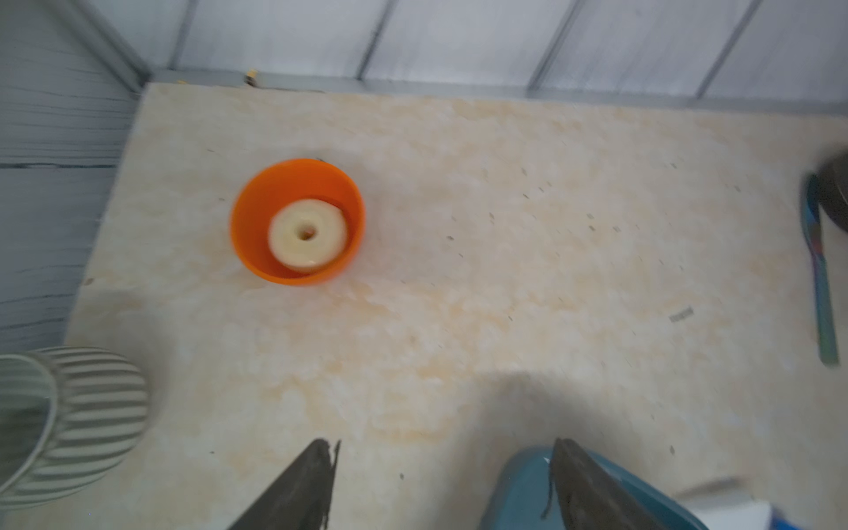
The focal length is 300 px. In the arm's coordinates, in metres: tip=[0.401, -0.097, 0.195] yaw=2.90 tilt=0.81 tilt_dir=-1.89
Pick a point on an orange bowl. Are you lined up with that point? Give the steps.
Orange bowl: pixel (298, 179)
Where the gripper would land if lowered vertically: (418, 412)
Offset right in the image: about -0.112 m
Offset up in the image: about 0.184 m
Image right, in the arm's axes = (cos(yaw), sin(yaw)) = (cos(2.90), sin(2.90)) = (-0.971, 0.239)
Image up, in the arm's axes = (-sin(yaw), cos(yaw)) = (-0.239, -0.971)
Move = offset right * image right + offset up * image up = -0.112 * (-0.971, 0.239) + 0.184 * (-0.239, -0.971) = (0.065, -0.205) m
Goal = tip + move = (0.401, -0.097) + (0.065, -0.205) = (0.466, -0.302) m
Length of the move = sqrt(0.065^2 + (-0.205)^2) = 0.215 m
Lined up (within 0.02 m)? 0.215 >= 0.02, so no
